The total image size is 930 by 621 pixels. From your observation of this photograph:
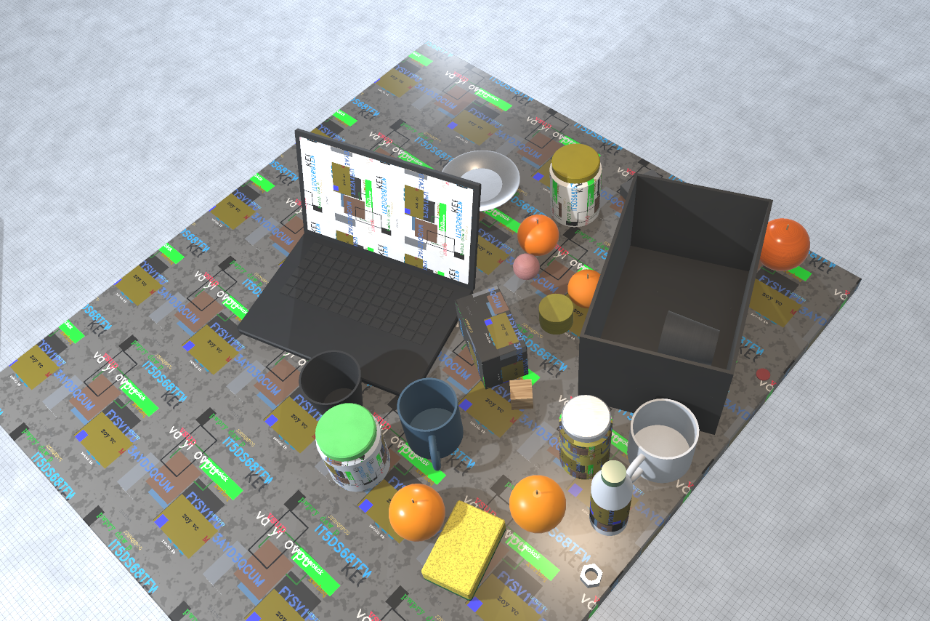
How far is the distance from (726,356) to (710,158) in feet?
3.839

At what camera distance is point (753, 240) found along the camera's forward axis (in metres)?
1.353

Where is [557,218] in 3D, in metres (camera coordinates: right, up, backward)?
(0.155, 0.153, -1.496)

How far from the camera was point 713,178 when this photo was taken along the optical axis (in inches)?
91.87

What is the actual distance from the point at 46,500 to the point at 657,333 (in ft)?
4.672

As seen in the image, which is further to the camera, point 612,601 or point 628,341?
point 612,601

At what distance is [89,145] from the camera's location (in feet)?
8.588

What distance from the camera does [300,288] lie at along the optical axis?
1464 millimetres

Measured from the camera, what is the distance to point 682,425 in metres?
1.247

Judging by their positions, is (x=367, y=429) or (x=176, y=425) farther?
(x=176, y=425)

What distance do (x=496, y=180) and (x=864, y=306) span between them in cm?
103.0

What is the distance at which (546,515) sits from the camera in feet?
3.811

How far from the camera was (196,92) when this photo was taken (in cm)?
270.6

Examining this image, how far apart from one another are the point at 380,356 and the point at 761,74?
1.677 meters

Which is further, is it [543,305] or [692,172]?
[692,172]

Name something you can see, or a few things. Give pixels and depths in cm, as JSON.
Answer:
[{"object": "cup", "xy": [688, 339], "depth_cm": 128.0}, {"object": "nut", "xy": [593, 569], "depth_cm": 116.7}]

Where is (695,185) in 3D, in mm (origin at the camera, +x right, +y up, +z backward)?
(336, 182, -1306)

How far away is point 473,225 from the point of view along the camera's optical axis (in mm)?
1352
